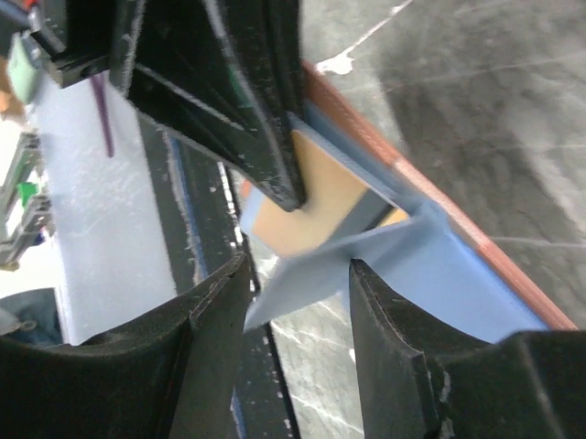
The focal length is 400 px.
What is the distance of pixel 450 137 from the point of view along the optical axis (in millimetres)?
188

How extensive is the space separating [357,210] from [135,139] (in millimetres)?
350

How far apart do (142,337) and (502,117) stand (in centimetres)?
16.8

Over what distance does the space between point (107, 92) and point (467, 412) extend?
0.528 metres

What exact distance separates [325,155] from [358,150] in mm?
14

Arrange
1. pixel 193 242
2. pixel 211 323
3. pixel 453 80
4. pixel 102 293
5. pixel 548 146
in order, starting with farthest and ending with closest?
pixel 102 293 → pixel 193 242 → pixel 453 80 → pixel 548 146 → pixel 211 323

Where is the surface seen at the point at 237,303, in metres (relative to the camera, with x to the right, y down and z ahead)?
(-0.017, 0.026, 0.123)

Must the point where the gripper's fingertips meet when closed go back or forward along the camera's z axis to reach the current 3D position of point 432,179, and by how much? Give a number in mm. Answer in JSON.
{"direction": "forward", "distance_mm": 47}

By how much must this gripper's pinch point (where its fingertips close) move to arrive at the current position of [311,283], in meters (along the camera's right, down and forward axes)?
(0.005, 0.005, -0.003)

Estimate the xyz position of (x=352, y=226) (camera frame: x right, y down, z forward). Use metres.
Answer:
(0.024, 0.003, 0.163)

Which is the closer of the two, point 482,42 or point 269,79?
point 269,79

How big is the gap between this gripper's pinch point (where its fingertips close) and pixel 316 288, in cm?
1.3

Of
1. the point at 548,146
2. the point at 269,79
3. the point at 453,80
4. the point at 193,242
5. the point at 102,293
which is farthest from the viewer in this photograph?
the point at 102,293

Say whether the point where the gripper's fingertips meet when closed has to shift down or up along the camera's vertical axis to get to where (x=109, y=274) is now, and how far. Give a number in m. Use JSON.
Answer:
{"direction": "down", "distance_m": 0.053}

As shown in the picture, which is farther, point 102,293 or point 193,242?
point 102,293

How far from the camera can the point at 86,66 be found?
13.9 cm

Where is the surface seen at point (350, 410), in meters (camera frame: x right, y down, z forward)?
(0.036, 0.120, 0.247)

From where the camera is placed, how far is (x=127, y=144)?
0.449 meters

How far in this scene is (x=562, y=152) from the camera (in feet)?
0.509

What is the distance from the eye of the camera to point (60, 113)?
62.5 centimetres

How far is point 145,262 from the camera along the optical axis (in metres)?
0.438

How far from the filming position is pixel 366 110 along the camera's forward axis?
8.75 inches

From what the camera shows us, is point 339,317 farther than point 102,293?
No

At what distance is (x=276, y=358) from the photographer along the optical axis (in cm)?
29.8

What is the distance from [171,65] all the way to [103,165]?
1.374 feet

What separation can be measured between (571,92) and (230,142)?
0.138 metres

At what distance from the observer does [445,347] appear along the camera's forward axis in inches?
2.66
